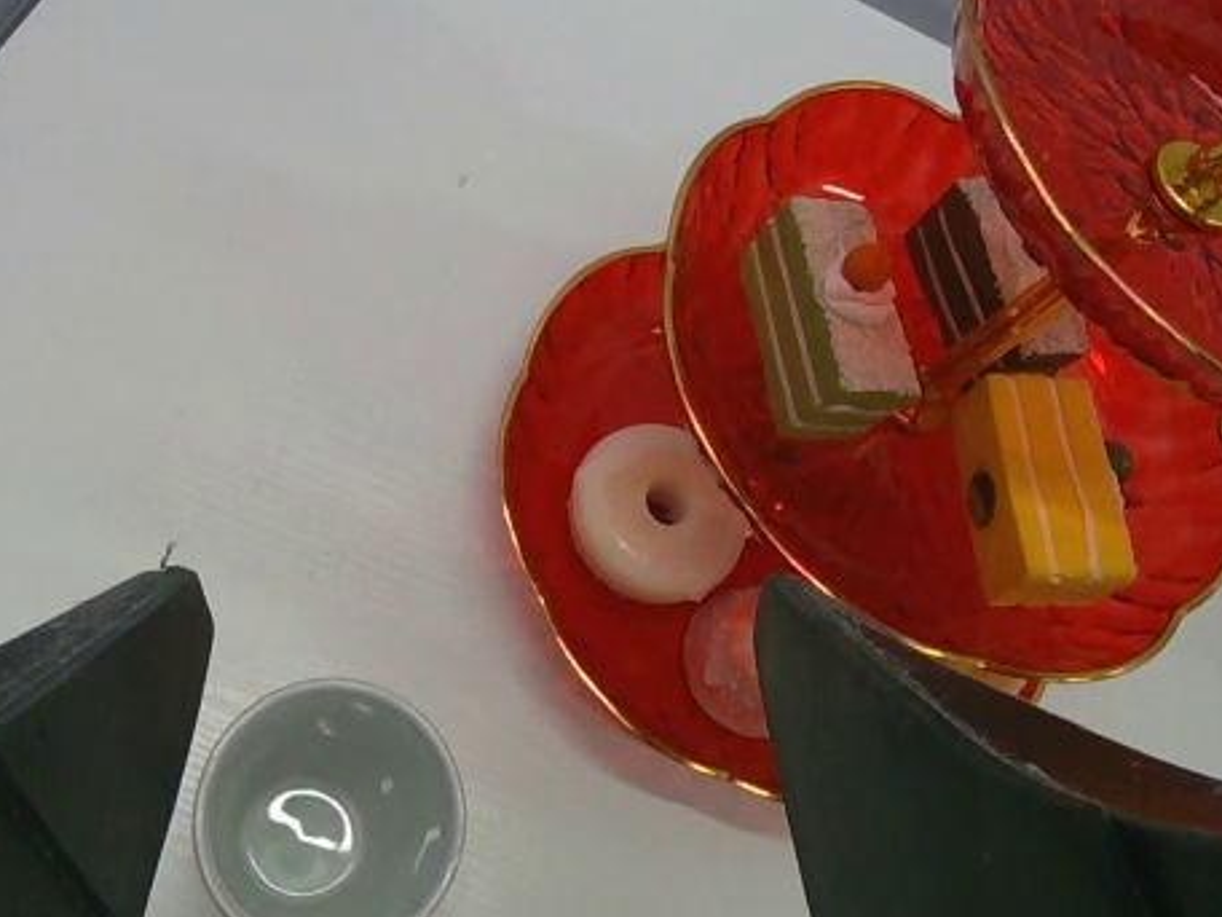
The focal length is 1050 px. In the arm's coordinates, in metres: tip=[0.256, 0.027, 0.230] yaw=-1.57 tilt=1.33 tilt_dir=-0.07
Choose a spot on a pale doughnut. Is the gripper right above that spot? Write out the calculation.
Pale doughnut: pixel (657, 532)
Spot straight below the gripper: (340, 774)
Offset right in the image ≈ 0.112 m
Offset up in the image ≈ 0.097 m
Image right, in the arm's axes = (cos(yaw), sin(yaw)) = (cos(-1.57), sin(-1.57)) = (0.001, -1.000)
Image up, in the arm's axes = (-sin(yaw), cos(yaw)) = (1.000, 0.001)
Move = offset right × image right + offset up × image up = 0.112 × (0.001, -1.000) + 0.097 × (1.000, 0.001) = (0.097, -0.112) m
Goal = tip + move = (0.256, 0.027) + (0.097, -0.112) = (0.353, -0.085) m
Distance to move = √(0.097² + (-0.112)²) = 0.148 m
Lined up (within 0.02 m)? 0.148 ≥ 0.02, so no
